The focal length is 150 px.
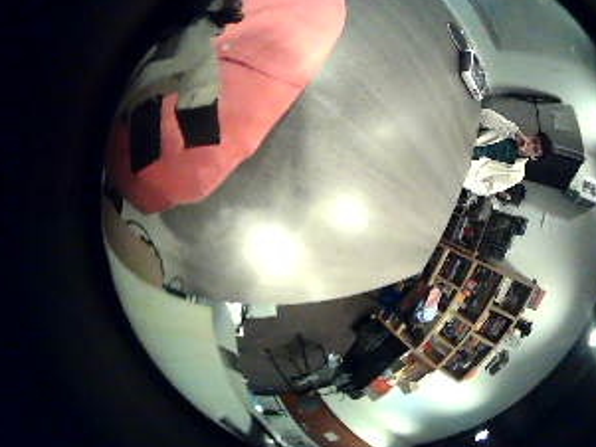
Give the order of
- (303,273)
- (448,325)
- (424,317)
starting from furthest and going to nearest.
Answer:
(448,325)
(424,317)
(303,273)

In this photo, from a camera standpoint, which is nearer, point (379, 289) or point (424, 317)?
point (424, 317)

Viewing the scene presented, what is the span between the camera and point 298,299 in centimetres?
26.5

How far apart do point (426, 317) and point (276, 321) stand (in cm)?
136.8

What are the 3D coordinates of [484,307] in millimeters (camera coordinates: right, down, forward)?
(1867, 1172, 667)

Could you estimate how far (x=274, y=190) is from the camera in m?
0.189

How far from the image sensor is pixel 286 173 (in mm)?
182

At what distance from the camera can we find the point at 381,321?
181.2 centimetres

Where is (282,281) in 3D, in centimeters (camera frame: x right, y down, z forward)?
(-2.9, 9.0, 24.3)

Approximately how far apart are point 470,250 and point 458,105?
1844 mm

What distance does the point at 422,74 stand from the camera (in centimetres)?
12.7

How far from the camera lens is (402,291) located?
1.491 meters

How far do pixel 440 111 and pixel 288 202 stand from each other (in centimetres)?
38.6

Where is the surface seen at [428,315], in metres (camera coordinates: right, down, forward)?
(1.016, 0.909, 0.873)

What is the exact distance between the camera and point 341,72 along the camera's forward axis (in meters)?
0.133

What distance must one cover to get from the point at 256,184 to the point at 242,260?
0.337ft

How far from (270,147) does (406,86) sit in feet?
0.847

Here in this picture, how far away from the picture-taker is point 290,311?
4.433 ft

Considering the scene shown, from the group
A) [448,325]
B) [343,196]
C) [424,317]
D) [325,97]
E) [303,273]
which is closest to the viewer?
[325,97]

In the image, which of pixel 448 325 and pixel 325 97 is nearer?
pixel 325 97

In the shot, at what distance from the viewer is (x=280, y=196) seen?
19.3 cm

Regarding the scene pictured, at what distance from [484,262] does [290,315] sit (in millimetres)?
2062

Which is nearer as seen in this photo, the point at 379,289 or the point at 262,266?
the point at 262,266
